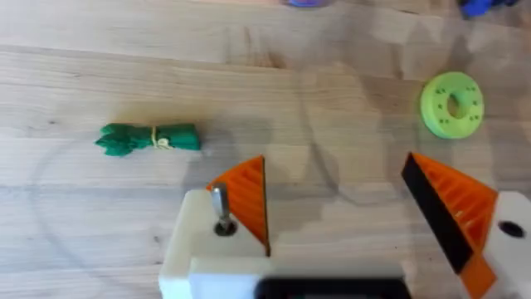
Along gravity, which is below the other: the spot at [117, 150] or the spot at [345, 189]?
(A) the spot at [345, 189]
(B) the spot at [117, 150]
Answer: A
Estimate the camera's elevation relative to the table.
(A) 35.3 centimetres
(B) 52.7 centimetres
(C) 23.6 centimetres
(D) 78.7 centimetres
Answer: A
